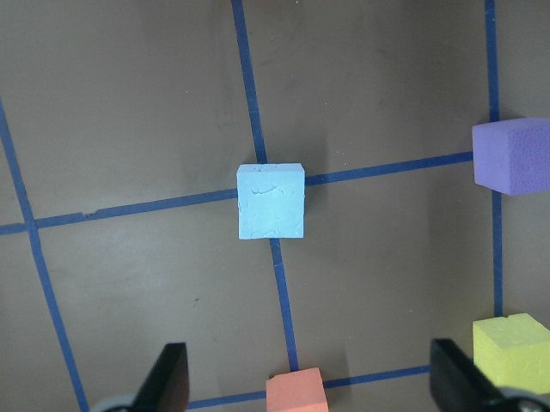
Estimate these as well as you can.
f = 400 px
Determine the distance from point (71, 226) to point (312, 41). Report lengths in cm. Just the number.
30.2
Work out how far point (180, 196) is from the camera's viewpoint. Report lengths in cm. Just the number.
40.5
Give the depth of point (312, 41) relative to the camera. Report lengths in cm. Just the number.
37.6
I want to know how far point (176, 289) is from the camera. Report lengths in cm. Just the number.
42.8
